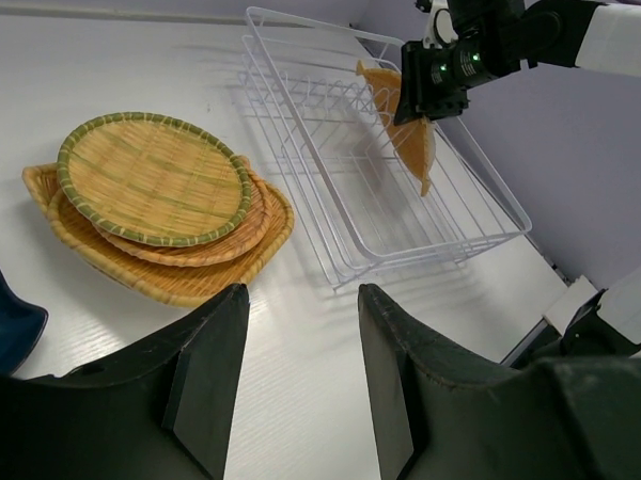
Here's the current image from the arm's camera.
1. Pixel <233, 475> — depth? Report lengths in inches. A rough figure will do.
14 inches.
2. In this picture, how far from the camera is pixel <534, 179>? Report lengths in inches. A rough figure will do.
31 inches.
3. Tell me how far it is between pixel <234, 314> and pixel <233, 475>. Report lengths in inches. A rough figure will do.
11 inches.
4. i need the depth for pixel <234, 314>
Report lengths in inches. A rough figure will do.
5 inches.
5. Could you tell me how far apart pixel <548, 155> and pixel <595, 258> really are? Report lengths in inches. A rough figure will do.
8 inches.
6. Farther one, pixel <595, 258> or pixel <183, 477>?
Pixel <595, 258>.
